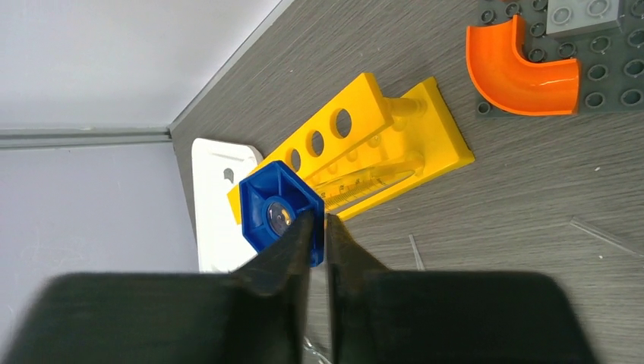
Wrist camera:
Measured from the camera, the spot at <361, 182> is 24 cm away.
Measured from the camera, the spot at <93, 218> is 66 cm away.
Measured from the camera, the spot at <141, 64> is 49 cm away.
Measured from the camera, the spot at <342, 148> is 24 cm away.
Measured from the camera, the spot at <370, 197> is 33 cm away.
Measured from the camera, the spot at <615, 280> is 21 cm away.
